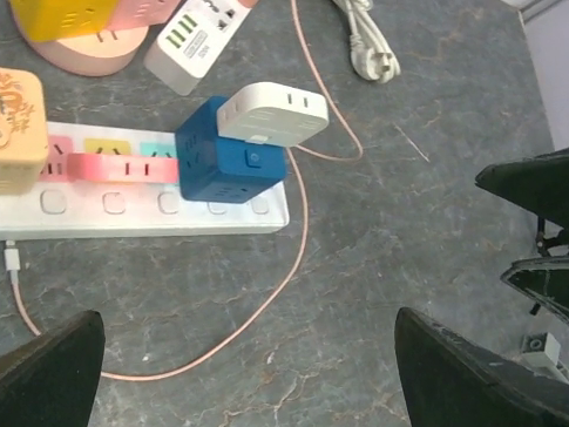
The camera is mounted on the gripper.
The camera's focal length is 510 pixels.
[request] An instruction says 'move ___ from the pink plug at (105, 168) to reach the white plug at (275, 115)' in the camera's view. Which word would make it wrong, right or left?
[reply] left
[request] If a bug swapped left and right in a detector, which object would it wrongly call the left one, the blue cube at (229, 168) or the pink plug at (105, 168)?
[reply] the blue cube
